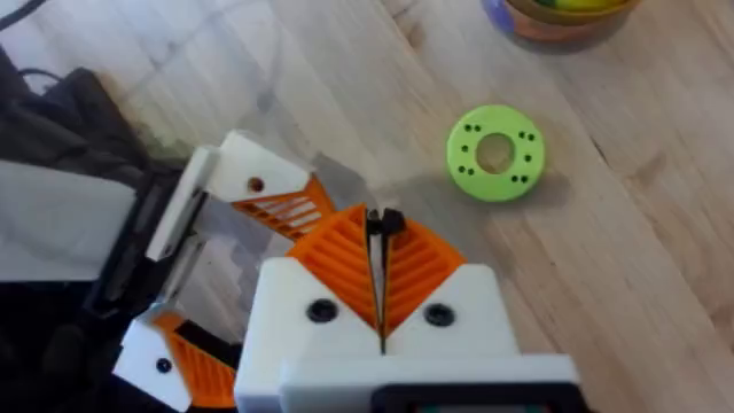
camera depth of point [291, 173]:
23.7 cm
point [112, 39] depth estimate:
43.4 cm
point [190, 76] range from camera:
42.8 cm
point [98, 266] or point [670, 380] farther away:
point [670, 380]
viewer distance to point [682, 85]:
38.2 cm
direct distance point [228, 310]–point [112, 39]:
30.6 cm
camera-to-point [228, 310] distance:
44.0 cm
